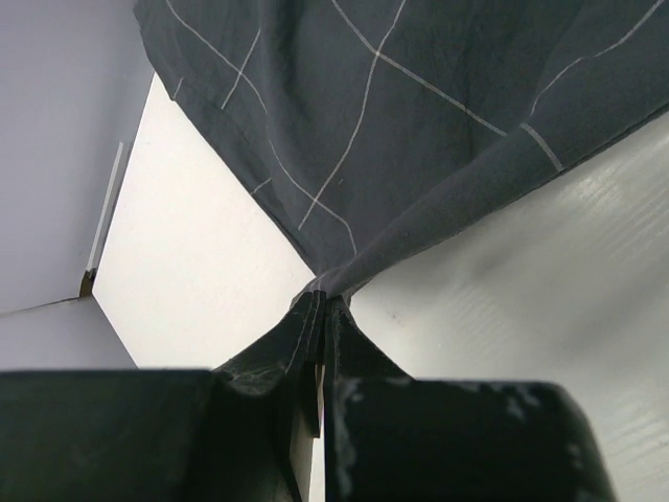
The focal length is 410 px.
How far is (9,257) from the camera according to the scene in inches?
15.04

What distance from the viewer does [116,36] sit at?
311 mm

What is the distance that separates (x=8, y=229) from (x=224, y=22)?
28.2cm

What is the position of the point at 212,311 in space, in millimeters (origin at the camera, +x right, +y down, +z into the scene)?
(-98, 43, 316)

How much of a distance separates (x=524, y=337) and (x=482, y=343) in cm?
2.0

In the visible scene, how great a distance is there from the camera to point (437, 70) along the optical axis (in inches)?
6.98

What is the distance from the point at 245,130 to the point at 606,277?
21.0 centimetres

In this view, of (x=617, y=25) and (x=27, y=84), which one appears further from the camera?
(x=27, y=84)

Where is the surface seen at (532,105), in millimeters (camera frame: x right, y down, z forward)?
(77, -60, 161)

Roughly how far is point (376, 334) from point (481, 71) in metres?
0.14

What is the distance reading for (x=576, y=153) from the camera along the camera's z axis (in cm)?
15.4

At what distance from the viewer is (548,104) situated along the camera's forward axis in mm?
155

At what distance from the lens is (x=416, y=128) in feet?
0.62

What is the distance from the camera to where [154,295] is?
1.198ft

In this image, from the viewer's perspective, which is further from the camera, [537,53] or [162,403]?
[537,53]

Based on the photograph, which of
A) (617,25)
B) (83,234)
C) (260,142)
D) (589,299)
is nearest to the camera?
(617,25)

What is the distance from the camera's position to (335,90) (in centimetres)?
20.7

